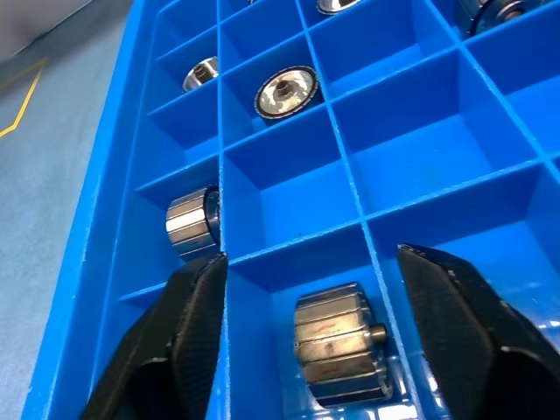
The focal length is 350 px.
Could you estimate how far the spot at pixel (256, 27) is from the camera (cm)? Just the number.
21.2
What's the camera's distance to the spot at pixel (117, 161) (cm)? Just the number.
16.5
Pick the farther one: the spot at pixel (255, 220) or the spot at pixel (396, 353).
spot at pixel (255, 220)
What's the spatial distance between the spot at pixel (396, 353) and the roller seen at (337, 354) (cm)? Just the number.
2.5
